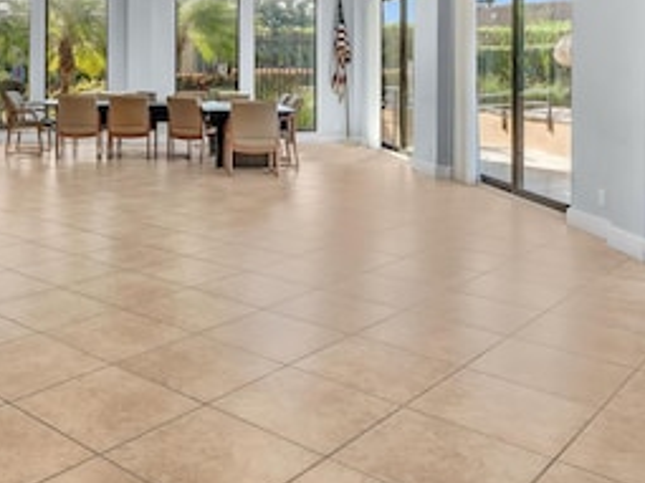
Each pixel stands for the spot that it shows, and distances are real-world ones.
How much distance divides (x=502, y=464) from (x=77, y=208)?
15.9ft

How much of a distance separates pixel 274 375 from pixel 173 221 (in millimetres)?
3263

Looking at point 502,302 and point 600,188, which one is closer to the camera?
point 502,302

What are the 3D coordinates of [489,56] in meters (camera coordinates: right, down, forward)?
(1.75, -2.04, 8.41)

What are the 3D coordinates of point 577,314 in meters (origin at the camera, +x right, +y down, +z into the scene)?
(1.26, 0.34, 4.32)

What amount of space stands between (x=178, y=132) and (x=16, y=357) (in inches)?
274

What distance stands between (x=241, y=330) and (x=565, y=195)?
4741 millimetres

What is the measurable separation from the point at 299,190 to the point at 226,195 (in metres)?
0.89

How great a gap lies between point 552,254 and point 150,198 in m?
3.61

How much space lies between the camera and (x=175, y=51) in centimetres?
1219

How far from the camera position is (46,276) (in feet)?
14.2

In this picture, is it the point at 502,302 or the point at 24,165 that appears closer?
the point at 502,302

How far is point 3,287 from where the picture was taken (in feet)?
13.4

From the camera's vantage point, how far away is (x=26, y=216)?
6052 mm

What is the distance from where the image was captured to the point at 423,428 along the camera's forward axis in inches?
112

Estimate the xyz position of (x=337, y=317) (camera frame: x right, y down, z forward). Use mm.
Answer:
(43, 367, 3984)

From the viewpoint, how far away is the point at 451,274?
4.97m

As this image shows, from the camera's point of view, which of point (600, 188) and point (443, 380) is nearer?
point (443, 380)

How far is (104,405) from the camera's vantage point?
276 cm

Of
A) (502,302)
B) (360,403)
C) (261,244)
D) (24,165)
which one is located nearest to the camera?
(360,403)

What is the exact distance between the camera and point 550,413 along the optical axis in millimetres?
3064

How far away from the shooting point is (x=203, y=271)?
184 inches

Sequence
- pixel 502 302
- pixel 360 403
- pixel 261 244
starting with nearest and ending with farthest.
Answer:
pixel 360 403, pixel 502 302, pixel 261 244
